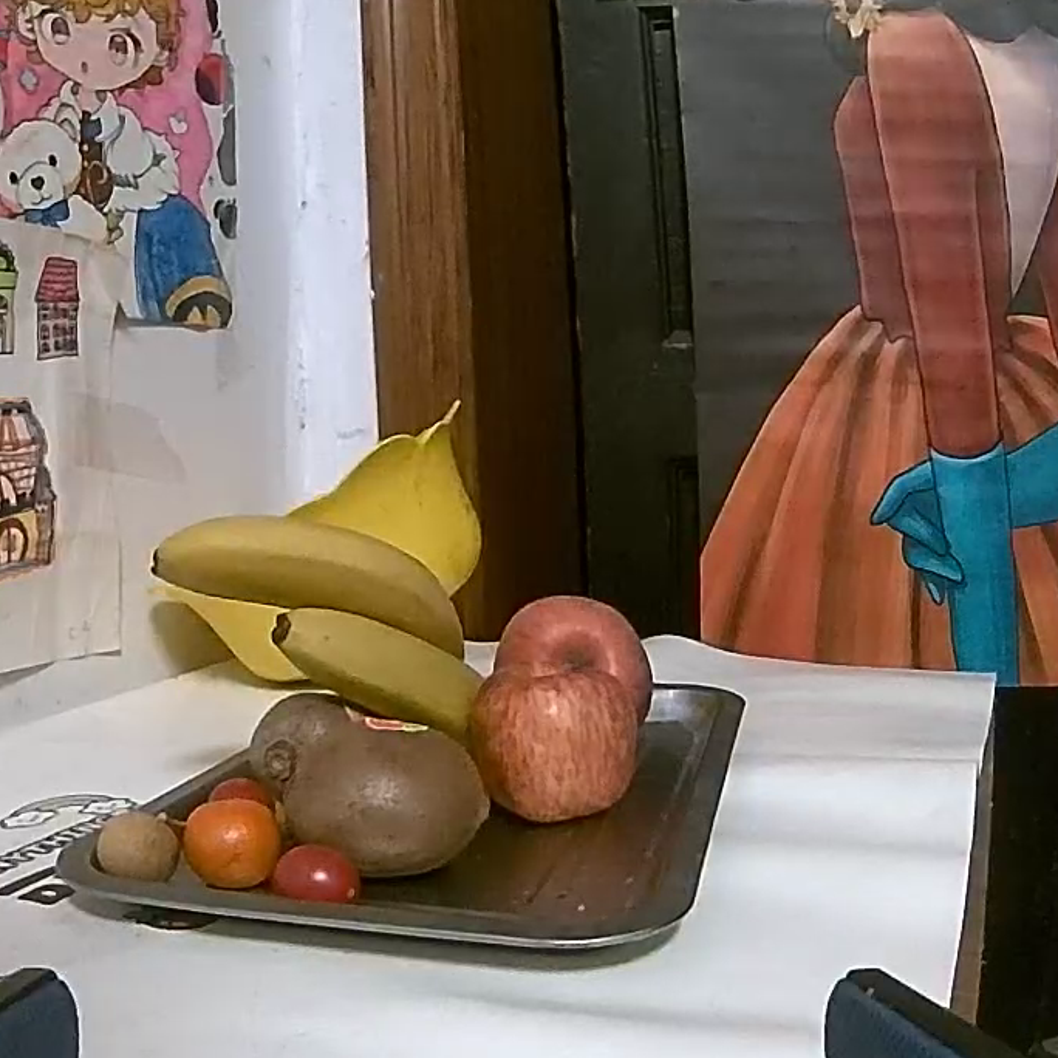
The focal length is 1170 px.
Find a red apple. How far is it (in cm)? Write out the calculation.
Pixel: (554, 741)
Edges: (550, 674), (560, 820)
Apparent span = sqrt((560 - 550)^2 + (820 - 674)^2) = 146 px
Physical span: about 6.0 cm
Depth = focal length * physical span / apparent span = 1170 * 6.0 / 146 = 48.1 cm
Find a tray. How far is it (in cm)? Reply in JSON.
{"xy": [613, 880], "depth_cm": 42.5}
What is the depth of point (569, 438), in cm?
112.8
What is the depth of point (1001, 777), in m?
1.128
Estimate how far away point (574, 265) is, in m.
1.071
